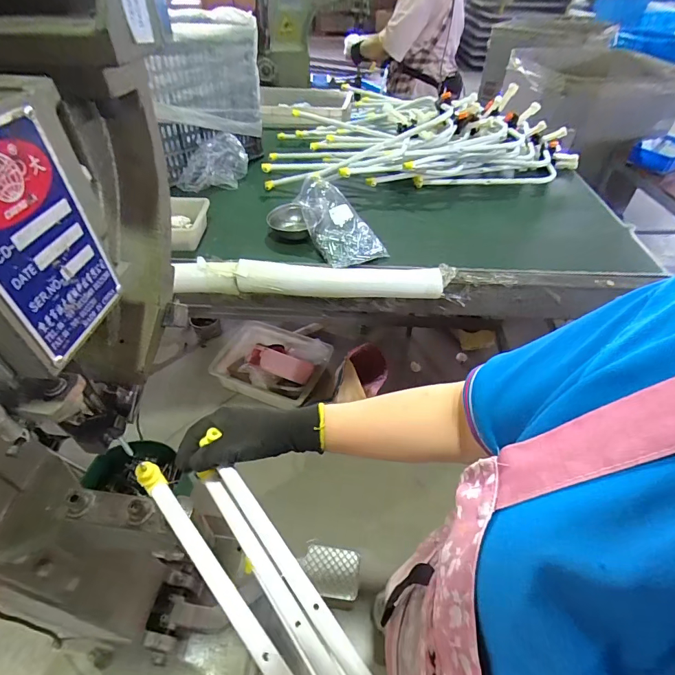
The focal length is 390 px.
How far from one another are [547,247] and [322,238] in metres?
0.721

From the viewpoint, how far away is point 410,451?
405 mm

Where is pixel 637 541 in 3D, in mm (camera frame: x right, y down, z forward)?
(125, 85, 162)

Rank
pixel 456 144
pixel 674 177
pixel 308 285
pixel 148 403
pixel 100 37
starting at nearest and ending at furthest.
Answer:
pixel 100 37
pixel 308 285
pixel 456 144
pixel 148 403
pixel 674 177

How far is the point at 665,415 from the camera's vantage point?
180 millimetres

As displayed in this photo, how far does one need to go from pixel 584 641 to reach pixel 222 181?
1375mm

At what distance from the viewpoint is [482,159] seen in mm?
1349

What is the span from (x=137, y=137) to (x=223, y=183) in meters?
1.112

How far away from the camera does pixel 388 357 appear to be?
201.7 centimetres

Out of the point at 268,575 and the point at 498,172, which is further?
the point at 498,172

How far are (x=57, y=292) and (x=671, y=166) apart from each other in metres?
2.923

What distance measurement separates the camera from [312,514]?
54.83 inches

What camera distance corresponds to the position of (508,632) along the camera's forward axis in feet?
0.594

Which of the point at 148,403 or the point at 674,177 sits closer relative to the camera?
the point at 148,403

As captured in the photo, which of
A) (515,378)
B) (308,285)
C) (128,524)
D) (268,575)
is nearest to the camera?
(515,378)

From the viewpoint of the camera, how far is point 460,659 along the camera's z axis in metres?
0.209

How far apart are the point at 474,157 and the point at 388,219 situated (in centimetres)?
41.8

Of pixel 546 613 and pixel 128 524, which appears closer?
pixel 546 613

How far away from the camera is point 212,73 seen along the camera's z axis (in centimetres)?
108.2

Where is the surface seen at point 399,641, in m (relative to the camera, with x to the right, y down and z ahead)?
(0.070, 0.343, 0.437)

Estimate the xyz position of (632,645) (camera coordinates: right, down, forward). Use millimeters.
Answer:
(118, 123, 155)

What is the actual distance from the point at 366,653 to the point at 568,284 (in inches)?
45.57

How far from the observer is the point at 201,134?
47.42 inches
